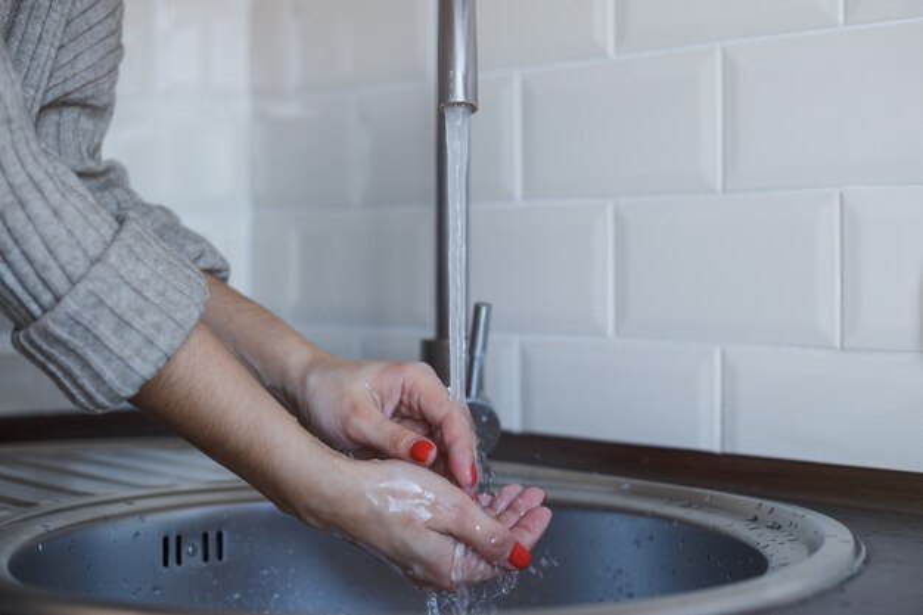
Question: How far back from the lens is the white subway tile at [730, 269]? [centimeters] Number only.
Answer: 162.7

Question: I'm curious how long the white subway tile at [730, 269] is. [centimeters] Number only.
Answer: 19.3

